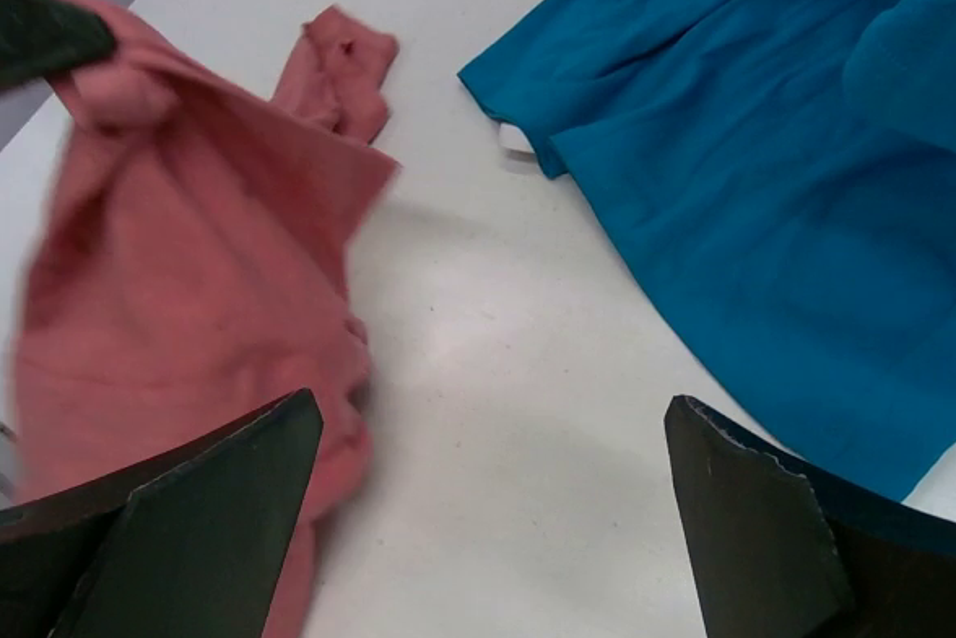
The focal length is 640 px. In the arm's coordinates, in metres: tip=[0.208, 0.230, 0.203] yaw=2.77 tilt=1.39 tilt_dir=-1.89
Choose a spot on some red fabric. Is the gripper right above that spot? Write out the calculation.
Red fabric: pixel (186, 290)
Going straight down, the gripper lands at: (613, 550)
Gap right in the picture ≈ -0.151 m
Gap up in the picture ≈ 0.086 m
Picture right, in the arm's axes = (cos(yaw), sin(yaw)) = (cos(2.77), sin(2.77)) = (-0.932, 0.363)
Picture up, in the arm's axes = (-sin(yaw), cos(yaw)) = (-0.363, -0.932)
Move = gap right · picture right + gap up · picture up = -0.151 · (-0.932, 0.363) + 0.086 · (-0.363, -0.932) = (0.110, -0.135) m
Target = tip + move = (0.208, 0.230) + (0.110, -0.135) = (0.318, 0.095) m
Distance to move = √(0.110² + (-0.135)²) = 0.174 m
Lined up (within 0.02 m)? 0.174 ≥ 0.02, so no
